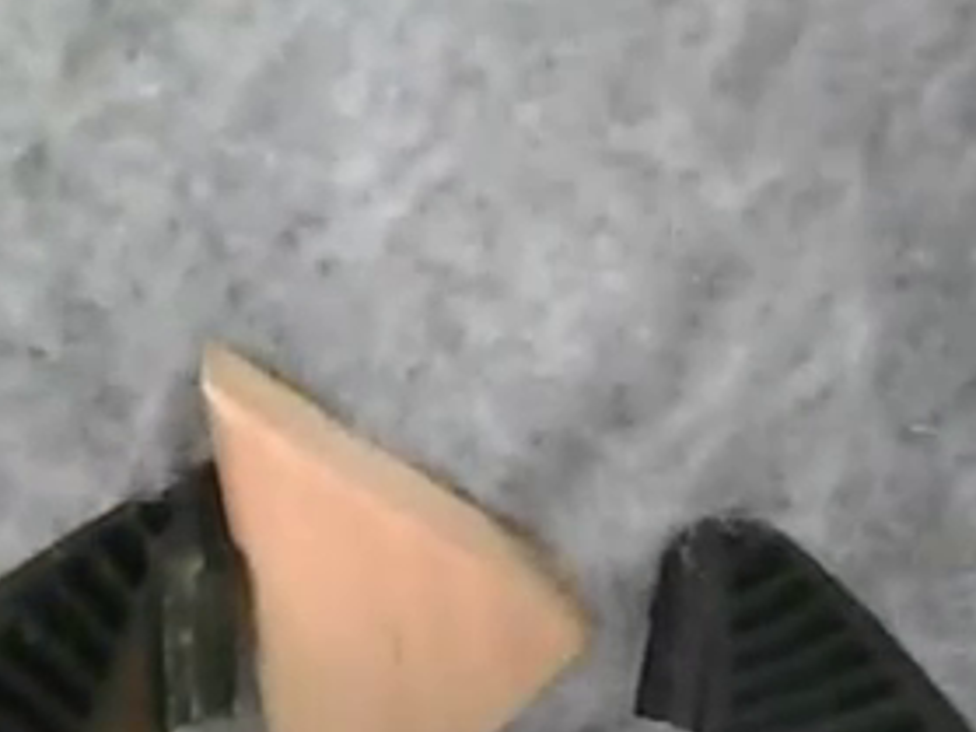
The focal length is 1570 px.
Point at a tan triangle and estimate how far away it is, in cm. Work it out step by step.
Location: (372, 639)
Edges: (252, 624), (544, 569)
Size in the image = sqrt((544 - 252)**2 + (624 - 569)**2) = 297 px
Actual size ~ 2.1 cm
Distance = focal length * actual size / size in the image = 1570 * 2.1 / 297 = 11.1 cm
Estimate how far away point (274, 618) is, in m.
0.113
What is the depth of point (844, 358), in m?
0.111
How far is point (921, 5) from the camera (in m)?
0.100
